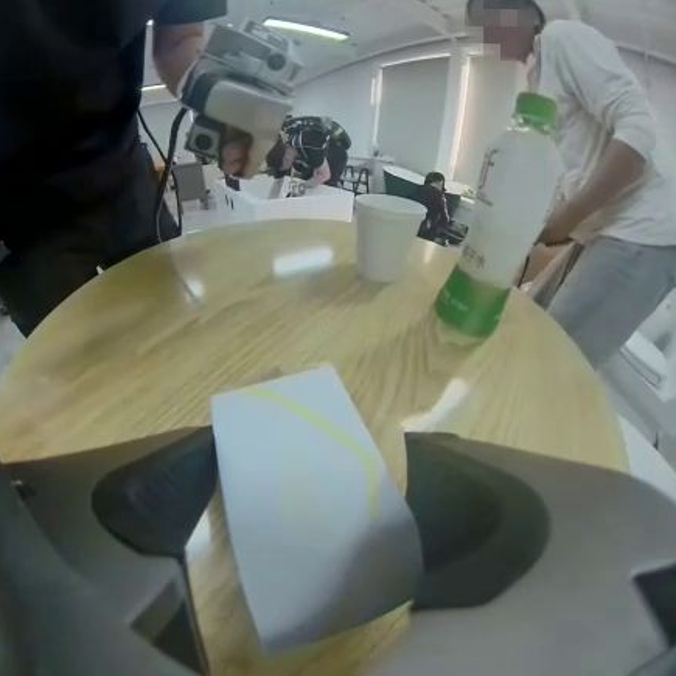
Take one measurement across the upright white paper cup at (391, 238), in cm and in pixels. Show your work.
Real span ≈ 6.1 cm
Edge pixels: (356, 238), (415, 238)
Apparent span = 415 − 356 = 59 px
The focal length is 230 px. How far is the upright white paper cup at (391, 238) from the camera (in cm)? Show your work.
Depth = focal length × real span ÷ apparent span = 230 × 6.1 ÷ 59 = 23.8 cm
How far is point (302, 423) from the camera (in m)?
0.09
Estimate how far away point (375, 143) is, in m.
3.58
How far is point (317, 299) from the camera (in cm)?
23.3
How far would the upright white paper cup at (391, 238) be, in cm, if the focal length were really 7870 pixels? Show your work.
Depth = focal length × real span ÷ apparent span = 7870 × 6.1 ÷ 59 = 813.7 cm
